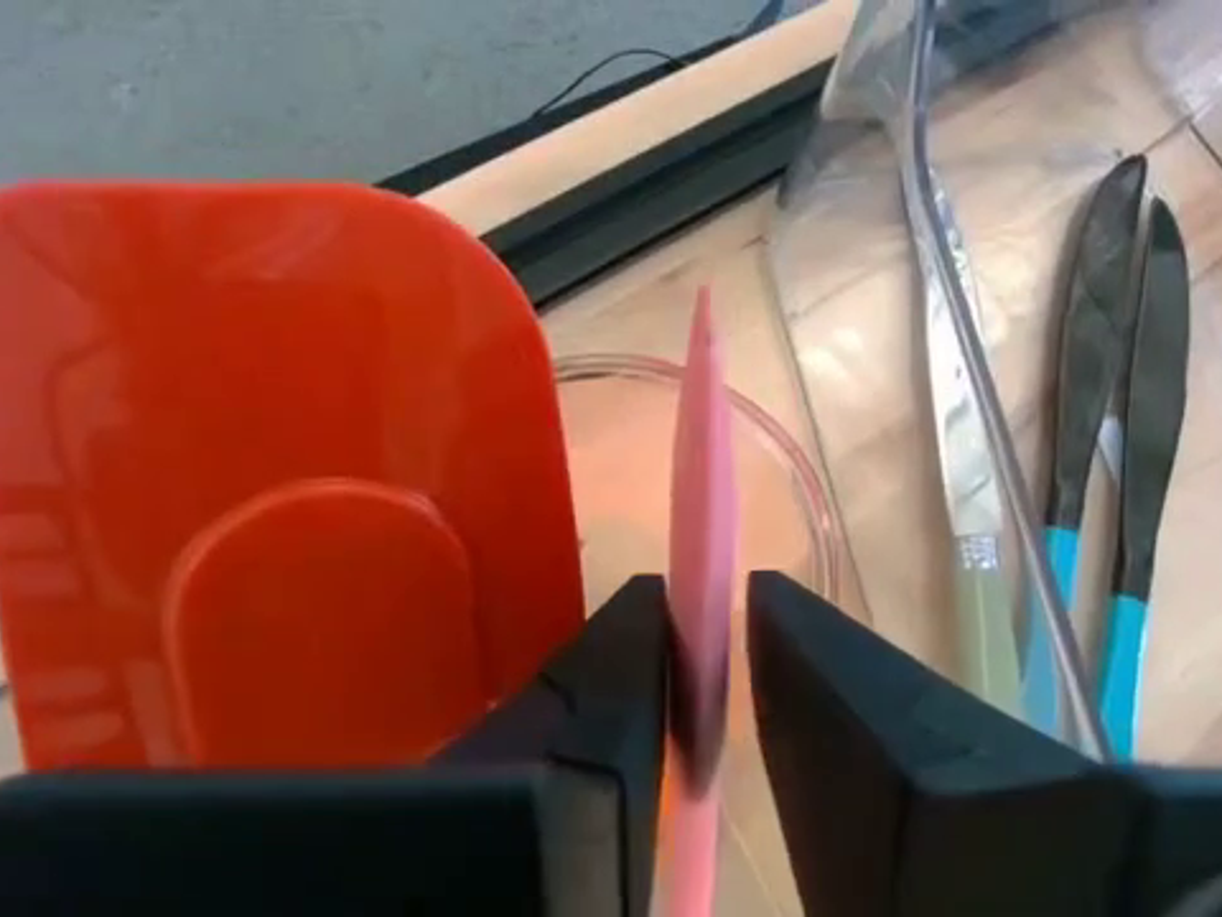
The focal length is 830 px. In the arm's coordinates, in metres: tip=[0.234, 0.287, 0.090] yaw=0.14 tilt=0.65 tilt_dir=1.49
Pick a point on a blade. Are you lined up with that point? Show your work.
Blade: pixel (1095, 329)
Going straight down, the gripper lands at: (613, 653)
Error right in the image ~ 0.149 m
Error up in the image ~ 0.097 m
Image right, in the arm's axes = (cos(yaw), sin(yaw)) = (cos(0.14), sin(0.14)) = (0.990, 0.140)
Image up, in the arm's axes = (-sin(yaw), cos(yaw)) = (-0.140, 0.990)
Move = error right * image right + error up * image up = 0.149 * (0.990, 0.140) + 0.097 * (-0.140, 0.990) = (0.134, 0.117) m
New position = tip + move = (0.234, 0.287) + (0.134, 0.117) = (0.368, 0.404) m
Length of the move = sqrt(0.134**2 + 0.117**2) = 0.178 m
Lined up (within 0.02 m)? 0.178 >= 0.02, so no
